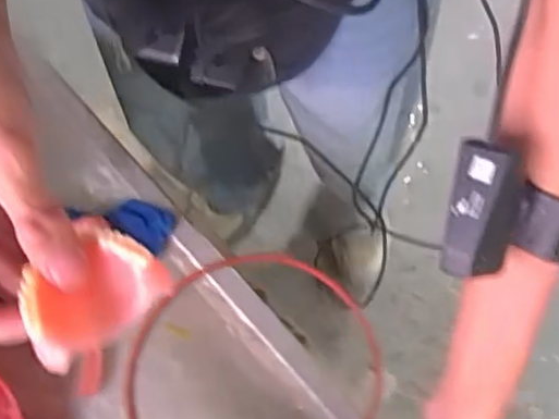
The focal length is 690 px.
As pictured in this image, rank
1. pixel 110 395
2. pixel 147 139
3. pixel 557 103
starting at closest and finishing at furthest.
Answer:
pixel 557 103
pixel 110 395
pixel 147 139

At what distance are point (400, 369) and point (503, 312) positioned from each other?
3.100ft

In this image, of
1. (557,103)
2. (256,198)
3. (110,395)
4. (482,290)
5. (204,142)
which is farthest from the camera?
(256,198)

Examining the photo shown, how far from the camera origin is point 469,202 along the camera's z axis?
1.153 feet

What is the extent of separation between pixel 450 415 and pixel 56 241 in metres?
0.27

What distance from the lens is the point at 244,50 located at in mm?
564

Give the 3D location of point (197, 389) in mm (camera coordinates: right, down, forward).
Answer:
(-71, 156, 597)

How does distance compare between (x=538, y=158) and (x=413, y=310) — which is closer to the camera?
(x=538, y=158)

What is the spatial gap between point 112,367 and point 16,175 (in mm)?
341

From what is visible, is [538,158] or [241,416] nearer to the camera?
[538,158]

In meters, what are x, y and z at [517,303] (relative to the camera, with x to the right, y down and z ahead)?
(0.133, 0.052, 0.390)

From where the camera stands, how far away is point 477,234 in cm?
35.5

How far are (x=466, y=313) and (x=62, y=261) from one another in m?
0.24

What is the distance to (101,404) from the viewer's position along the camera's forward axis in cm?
58.3

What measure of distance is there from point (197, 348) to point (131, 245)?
0.33 m

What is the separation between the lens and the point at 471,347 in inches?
16.26

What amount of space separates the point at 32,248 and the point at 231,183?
0.89 metres

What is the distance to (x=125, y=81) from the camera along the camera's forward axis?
0.82 metres

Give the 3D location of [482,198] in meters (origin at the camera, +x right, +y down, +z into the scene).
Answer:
(0.102, -0.006, 0.350)

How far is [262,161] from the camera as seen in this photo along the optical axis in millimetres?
1229

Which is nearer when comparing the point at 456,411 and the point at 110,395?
the point at 456,411

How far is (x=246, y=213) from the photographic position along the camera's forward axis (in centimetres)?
132.4

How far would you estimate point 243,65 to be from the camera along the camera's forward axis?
571 mm
